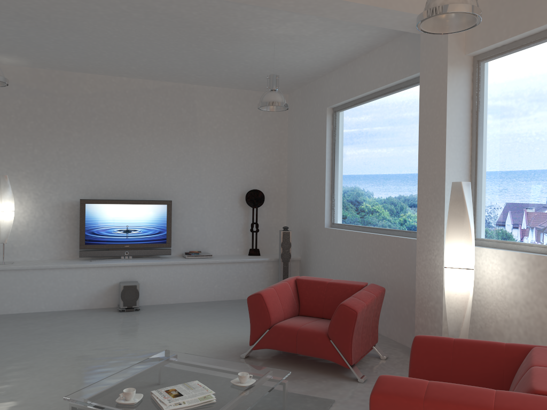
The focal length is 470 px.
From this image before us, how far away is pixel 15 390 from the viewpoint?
389 cm

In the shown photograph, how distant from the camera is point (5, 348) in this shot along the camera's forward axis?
496 centimetres

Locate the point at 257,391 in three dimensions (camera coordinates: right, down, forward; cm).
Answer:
(-11, 127, 323)

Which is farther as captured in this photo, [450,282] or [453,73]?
[453,73]

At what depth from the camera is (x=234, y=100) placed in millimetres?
8135

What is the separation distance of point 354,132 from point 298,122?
5.43ft

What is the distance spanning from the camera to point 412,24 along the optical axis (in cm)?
452

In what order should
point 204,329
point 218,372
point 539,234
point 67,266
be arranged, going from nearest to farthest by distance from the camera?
1. point 218,372
2. point 539,234
3. point 204,329
4. point 67,266

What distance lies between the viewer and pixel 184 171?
25.7 feet

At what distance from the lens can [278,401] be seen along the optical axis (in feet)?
12.3

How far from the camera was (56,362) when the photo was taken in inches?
180

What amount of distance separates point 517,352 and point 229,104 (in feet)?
20.4

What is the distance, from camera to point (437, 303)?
14.8 ft

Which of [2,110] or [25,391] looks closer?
[25,391]

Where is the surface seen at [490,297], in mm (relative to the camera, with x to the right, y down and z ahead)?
(1909, 810, 4164)

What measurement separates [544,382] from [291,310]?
293 cm

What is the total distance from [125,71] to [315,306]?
4.61 meters

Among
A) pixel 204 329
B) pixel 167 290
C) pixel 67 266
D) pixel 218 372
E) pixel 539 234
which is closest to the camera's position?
pixel 218 372

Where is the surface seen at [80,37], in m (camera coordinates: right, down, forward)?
(-2.30, -2.00, 5.65)

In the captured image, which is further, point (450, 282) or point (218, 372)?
point (450, 282)

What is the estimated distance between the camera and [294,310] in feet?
16.5

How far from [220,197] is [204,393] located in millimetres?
5166

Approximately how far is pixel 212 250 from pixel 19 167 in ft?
10.5
